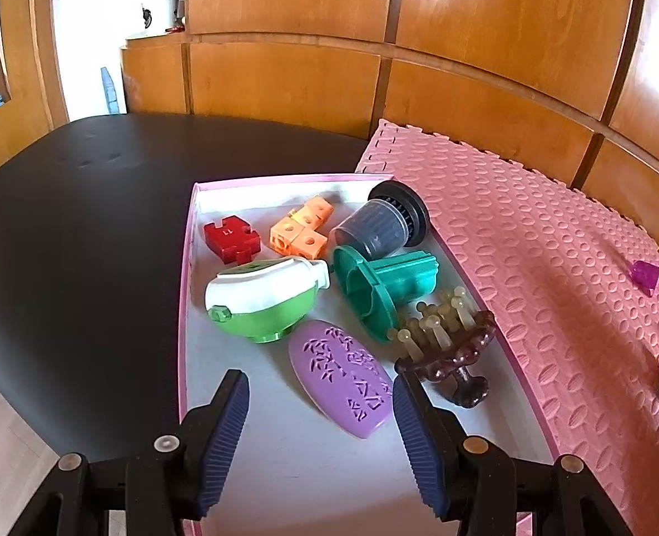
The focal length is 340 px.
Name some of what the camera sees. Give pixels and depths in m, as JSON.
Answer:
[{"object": "brown pegged massager", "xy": [443, 349], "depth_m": 0.163}, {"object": "red puzzle block", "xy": [231, 239], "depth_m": 0.250}, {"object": "dark ribbed cup", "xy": [381, 230], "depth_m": 0.236}, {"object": "pink-rimmed tray", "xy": [183, 320], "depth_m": 0.181}]

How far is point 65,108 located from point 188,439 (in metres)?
2.01

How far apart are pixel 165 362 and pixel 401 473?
17.4 centimetres

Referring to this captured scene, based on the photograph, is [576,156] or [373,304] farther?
[576,156]

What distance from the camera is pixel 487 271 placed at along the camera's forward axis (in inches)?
11.41

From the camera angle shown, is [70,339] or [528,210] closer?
[70,339]

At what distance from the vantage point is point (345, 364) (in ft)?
0.56

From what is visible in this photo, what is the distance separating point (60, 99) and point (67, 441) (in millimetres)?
1883

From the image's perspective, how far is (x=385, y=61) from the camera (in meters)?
0.47

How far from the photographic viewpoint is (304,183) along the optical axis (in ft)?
0.99

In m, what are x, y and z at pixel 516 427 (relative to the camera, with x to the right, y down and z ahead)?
(0.117, 0.097, 0.172)

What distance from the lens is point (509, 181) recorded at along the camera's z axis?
0.44 meters

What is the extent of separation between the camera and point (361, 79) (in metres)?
0.50

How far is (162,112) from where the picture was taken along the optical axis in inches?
25.42

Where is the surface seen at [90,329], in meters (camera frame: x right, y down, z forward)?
(-0.199, 0.049, 0.231)

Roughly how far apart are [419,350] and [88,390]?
22.9 cm

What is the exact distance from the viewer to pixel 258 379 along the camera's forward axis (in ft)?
0.61

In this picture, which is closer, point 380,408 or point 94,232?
point 380,408
